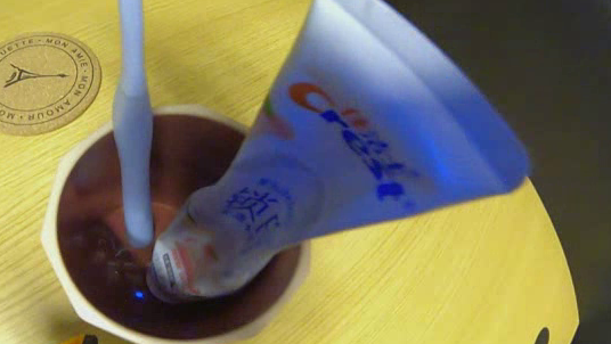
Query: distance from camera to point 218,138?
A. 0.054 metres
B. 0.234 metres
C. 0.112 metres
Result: C. 0.112 metres
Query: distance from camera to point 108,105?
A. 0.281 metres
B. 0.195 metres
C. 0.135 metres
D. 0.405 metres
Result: B. 0.195 metres
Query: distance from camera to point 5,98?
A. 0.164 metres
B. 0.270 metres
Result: A. 0.164 metres
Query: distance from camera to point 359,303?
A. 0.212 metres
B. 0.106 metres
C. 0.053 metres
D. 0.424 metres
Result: A. 0.212 metres
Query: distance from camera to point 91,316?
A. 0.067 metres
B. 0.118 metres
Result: A. 0.067 metres
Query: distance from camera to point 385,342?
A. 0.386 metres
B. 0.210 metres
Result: B. 0.210 metres
